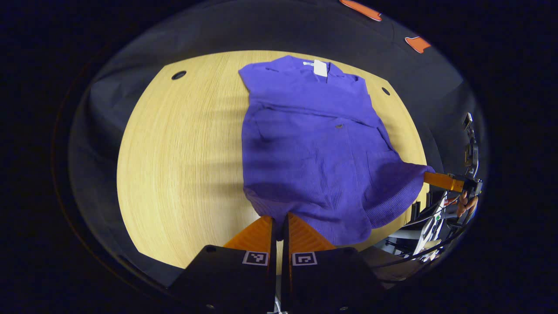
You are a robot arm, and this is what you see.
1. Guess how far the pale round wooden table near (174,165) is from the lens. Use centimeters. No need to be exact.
It's about 23 cm away.
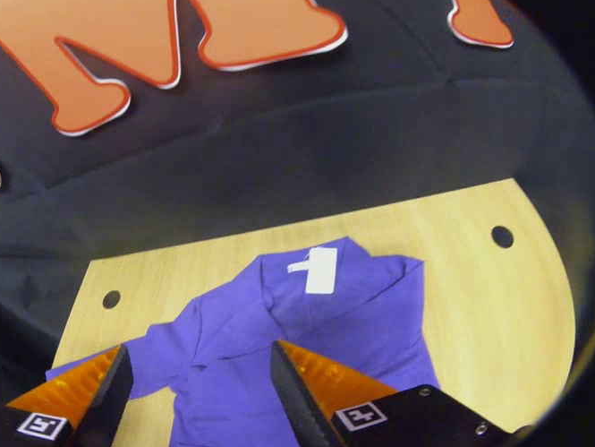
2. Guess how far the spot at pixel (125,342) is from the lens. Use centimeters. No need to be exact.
It's about 44 cm away.
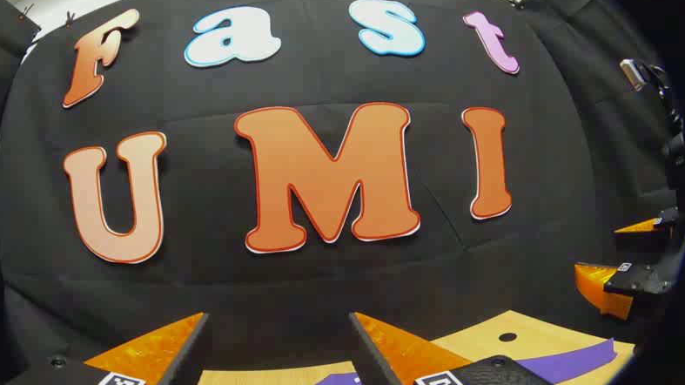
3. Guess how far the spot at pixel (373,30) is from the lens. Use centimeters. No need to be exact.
It's about 65 cm away.
